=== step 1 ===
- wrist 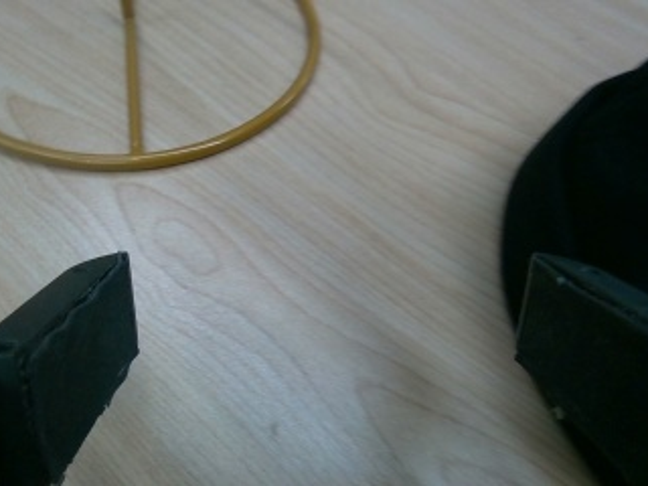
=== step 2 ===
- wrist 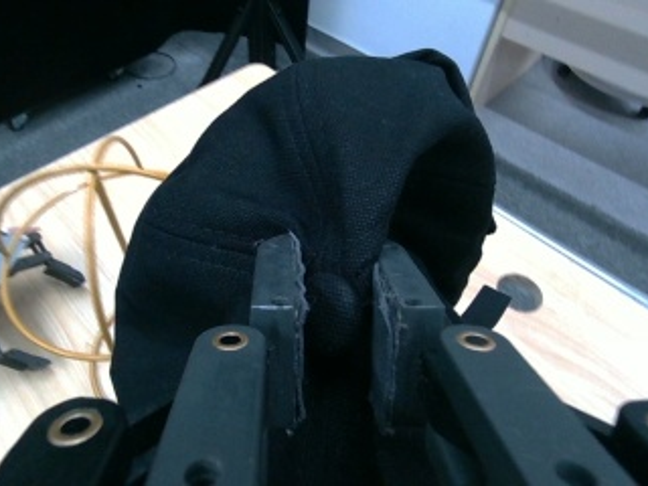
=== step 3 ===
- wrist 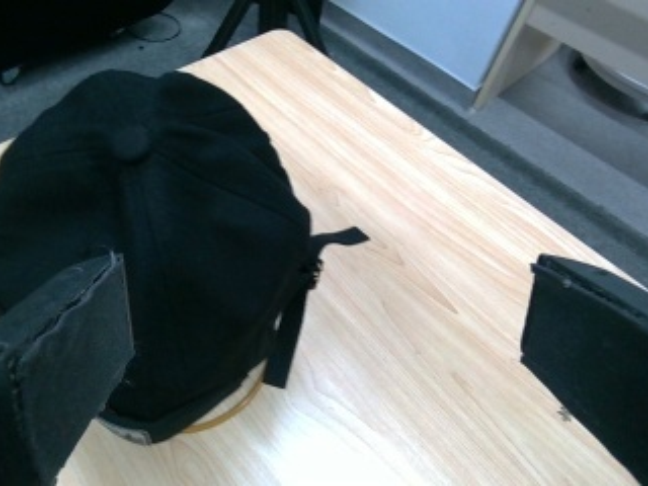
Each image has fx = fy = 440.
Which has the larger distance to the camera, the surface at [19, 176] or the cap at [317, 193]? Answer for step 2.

the surface at [19, 176]

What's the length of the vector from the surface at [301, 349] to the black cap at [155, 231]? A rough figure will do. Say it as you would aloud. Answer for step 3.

twenty-six centimetres

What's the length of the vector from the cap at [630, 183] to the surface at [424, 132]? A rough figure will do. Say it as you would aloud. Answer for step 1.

seven centimetres

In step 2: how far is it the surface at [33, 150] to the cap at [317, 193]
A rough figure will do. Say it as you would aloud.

one hundred sixty-eight centimetres

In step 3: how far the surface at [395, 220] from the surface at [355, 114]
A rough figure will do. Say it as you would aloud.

eighteen centimetres

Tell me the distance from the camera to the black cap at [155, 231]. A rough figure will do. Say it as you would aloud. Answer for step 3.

seventeen centimetres

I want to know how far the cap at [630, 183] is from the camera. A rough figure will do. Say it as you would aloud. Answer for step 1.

twelve centimetres

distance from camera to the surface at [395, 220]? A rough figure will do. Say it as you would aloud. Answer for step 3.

fifty-one centimetres

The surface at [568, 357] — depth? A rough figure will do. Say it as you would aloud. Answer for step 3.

nine centimetres

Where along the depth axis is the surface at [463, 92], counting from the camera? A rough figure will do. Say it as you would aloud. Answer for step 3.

one hundred fifty-seven centimetres

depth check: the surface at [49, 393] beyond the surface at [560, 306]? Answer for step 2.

nope

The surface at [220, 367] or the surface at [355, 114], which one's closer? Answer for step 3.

the surface at [220, 367]

